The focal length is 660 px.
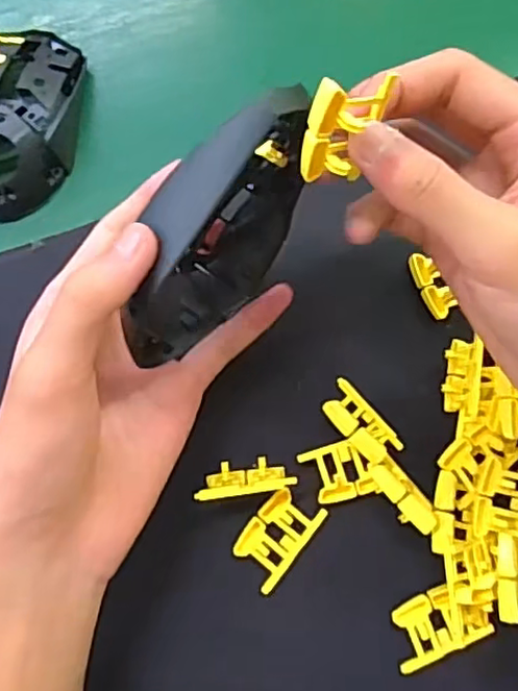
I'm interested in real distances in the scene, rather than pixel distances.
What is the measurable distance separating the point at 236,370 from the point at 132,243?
122 mm

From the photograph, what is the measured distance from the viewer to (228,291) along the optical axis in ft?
0.937

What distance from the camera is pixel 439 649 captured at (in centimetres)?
30.3

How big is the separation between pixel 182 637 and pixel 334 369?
0.138 meters

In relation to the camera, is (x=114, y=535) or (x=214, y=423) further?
(x=214, y=423)

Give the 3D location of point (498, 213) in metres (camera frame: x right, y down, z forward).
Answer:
(0.076, -0.042, 0.202)

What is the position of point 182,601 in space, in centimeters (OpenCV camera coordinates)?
(-3.3, 11.2, 30.6)

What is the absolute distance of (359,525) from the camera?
31.5 cm

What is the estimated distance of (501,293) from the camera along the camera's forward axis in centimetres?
21.2

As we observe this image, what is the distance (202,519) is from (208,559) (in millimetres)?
18

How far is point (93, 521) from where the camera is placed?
25.1 cm

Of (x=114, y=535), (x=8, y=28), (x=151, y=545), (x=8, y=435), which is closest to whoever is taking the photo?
(x=8, y=435)

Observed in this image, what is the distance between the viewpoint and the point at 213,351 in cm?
30.3

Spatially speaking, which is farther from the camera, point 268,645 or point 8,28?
point 8,28

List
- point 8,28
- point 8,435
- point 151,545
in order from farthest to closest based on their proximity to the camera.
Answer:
point 8,28 → point 151,545 → point 8,435

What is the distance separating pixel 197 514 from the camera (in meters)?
0.308

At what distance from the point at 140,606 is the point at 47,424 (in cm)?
12.1

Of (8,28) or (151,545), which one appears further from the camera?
(8,28)

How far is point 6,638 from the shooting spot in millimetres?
239

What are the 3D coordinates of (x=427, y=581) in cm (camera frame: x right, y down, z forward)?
(7.7, 10.5, 30.8)

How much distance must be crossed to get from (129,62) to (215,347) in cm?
20.7

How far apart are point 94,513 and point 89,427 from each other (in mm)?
36

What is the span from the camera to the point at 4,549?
0.232m
